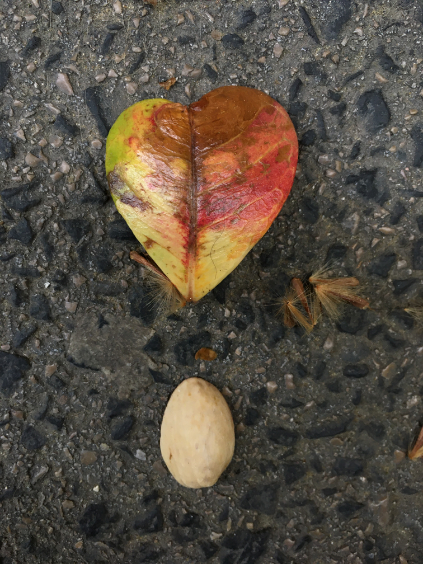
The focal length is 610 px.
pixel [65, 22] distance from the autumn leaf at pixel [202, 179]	0.047 meters
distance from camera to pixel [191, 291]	0.115 meters
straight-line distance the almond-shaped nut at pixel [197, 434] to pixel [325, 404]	0.028 meters
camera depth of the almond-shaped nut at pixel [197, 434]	0.121 meters
